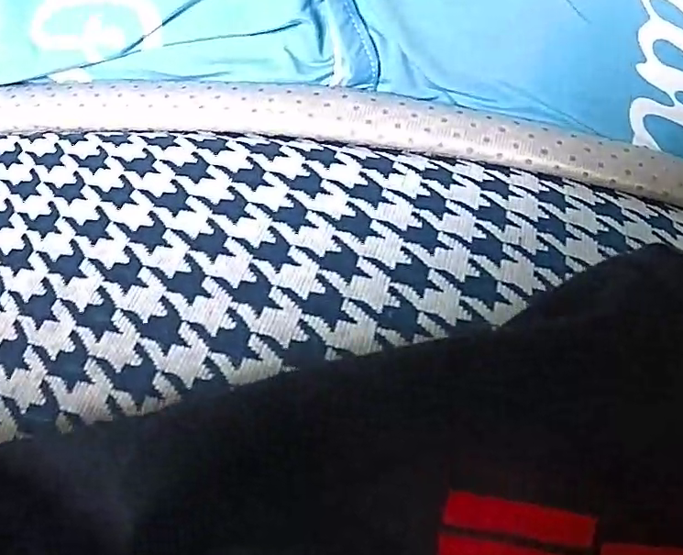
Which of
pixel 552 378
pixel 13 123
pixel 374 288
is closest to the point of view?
pixel 552 378

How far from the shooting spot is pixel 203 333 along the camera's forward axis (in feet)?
0.725

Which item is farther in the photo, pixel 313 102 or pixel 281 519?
pixel 313 102

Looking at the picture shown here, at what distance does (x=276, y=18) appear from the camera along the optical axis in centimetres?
31.3

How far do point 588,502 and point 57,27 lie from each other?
336 millimetres

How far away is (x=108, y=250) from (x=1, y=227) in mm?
59

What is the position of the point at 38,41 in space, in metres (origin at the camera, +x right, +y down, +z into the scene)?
(-0.161, -0.137, 0.335)

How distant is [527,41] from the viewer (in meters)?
0.300

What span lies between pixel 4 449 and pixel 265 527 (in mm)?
78

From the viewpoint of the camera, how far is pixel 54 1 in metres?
0.326

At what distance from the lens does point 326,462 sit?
167mm

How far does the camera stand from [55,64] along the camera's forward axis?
1.107 feet

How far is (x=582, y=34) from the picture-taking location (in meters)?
0.294

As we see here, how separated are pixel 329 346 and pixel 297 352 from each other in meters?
0.011

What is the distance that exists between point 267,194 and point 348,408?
125 millimetres

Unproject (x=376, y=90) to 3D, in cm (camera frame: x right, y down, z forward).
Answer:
(1.7, -9.2, 32.4)

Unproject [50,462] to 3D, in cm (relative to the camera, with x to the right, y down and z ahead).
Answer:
(-7.7, 4.6, 16.3)

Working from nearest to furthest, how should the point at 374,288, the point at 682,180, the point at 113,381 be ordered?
the point at 113,381
the point at 374,288
the point at 682,180

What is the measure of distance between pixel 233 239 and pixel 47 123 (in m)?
0.146

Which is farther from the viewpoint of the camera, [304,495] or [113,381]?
[113,381]

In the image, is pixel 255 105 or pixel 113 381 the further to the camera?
pixel 255 105

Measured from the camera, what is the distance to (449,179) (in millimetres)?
287

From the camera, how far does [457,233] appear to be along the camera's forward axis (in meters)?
0.259
